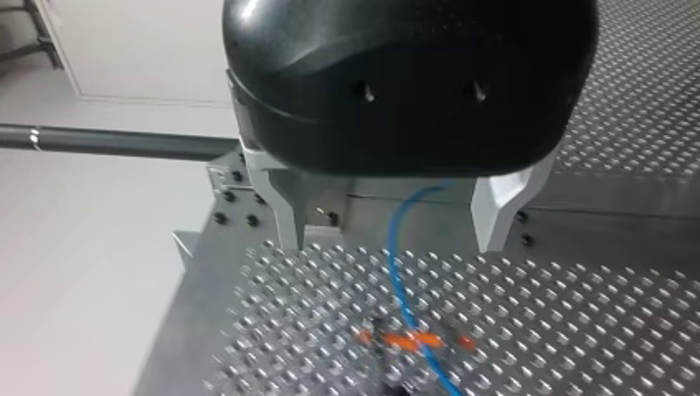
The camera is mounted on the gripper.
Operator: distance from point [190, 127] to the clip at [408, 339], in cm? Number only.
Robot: 154.6
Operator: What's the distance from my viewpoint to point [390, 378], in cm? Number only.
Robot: 34.1
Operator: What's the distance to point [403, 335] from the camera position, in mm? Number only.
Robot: 366
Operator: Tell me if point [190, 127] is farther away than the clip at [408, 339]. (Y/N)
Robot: Y.
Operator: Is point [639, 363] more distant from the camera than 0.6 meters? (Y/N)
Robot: N.
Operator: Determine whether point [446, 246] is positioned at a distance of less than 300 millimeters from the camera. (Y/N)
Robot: N.
